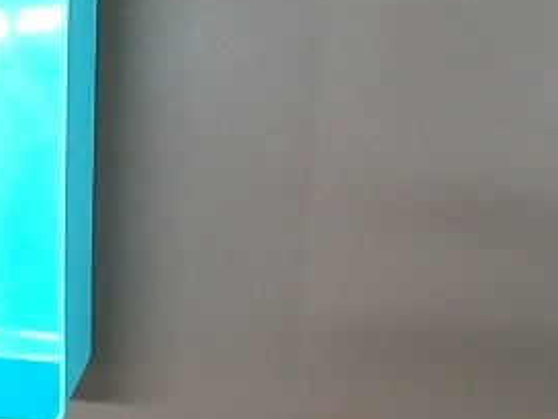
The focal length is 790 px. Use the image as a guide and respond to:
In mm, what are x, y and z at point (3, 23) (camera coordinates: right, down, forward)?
(-194, -129, 579)

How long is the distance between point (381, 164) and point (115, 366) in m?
0.254

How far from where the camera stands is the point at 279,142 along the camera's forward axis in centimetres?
58.2

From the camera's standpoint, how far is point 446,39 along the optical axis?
1.873ft

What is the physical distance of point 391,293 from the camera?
592mm

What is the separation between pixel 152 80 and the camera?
580 mm

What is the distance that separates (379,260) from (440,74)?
0.457 feet

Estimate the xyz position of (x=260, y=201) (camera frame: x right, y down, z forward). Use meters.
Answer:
(-0.013, -0.005, 0.588)

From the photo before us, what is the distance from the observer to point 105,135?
0.586 metres

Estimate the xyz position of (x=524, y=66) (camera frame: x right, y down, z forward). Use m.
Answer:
(0.173, -0.099, 0.571)

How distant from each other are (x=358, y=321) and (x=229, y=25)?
0.234m

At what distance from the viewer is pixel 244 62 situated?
57.7 centimetres

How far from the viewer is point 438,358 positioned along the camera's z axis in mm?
597

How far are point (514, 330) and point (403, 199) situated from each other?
0.131 metres

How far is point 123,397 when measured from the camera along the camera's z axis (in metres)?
0.608

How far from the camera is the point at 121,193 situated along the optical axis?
0.590 m

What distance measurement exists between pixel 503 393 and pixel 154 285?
281 millimetres

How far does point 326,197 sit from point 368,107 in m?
0.071
